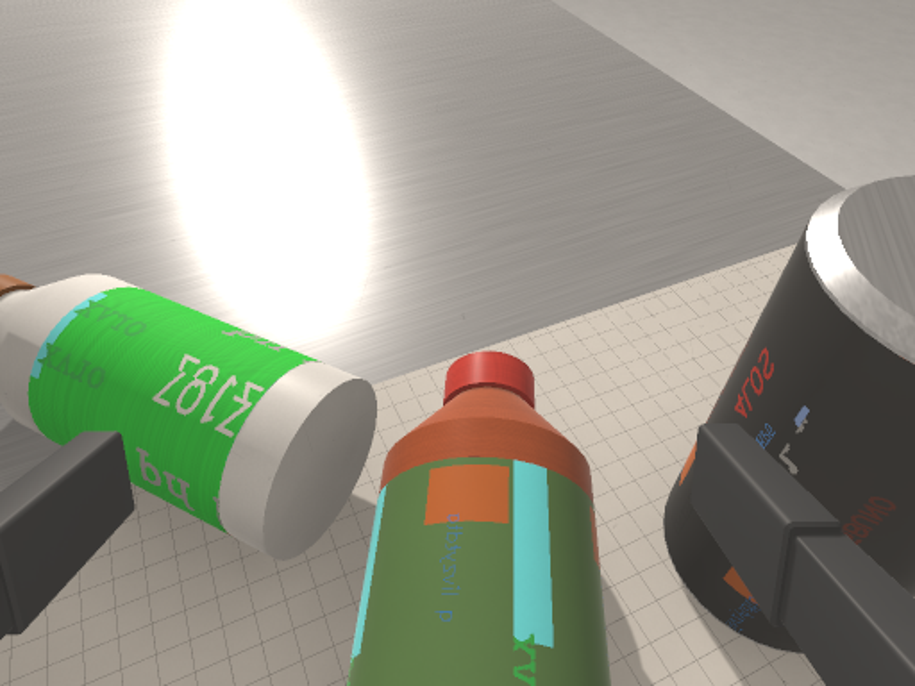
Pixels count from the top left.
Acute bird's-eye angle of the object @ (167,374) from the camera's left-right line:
26 degrees
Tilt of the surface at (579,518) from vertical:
40 degrees
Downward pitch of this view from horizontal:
47 degrees
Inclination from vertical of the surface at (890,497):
0 degrees
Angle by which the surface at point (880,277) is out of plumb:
89 degrees
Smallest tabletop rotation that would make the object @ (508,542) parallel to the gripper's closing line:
86 degrees
